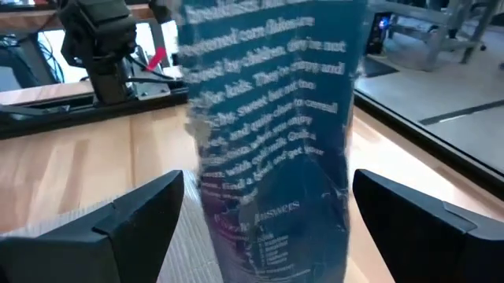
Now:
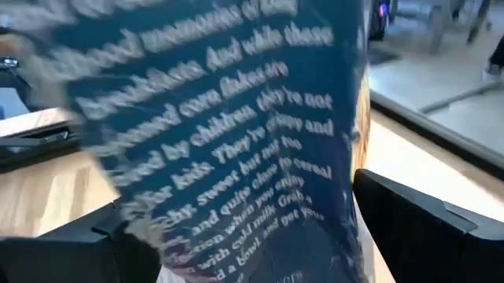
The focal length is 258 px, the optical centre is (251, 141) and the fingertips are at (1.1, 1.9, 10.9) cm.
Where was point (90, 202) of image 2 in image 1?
[88, 169]
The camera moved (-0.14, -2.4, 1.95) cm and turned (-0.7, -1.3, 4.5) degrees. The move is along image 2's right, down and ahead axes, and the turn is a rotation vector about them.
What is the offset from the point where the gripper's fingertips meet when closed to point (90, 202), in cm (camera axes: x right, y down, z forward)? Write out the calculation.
Match in image 1: (88, 169)
Lens distortion: small
Without the rotation = (88, 169) rotated by (0.7, 1.3, -4.5) degrees = (99, 178)
Parallax in y = 178 − 202 = -24 px
Pixels from centre = 178 − 141 = 37 px
Depth = (focal length × move down − pixels from centre × move ahead) / parallax = (258 × (-2.4) − 37 × 1.95) / (-24) = (-619.2 − 72.15) / (-24) = -691.35 / (-24) = 28.8 cm
Right of the camera ≈ -18.3 cm
Down from the camera ≈ 6.9 cm
From the fingertips = (right, down, depth) − fingertips = (-18.3, 6.9, 28.8) − (1.1, 1.9, 10.9) = (-19.4, 5.0, 17.9) cm
Between the fingers? no
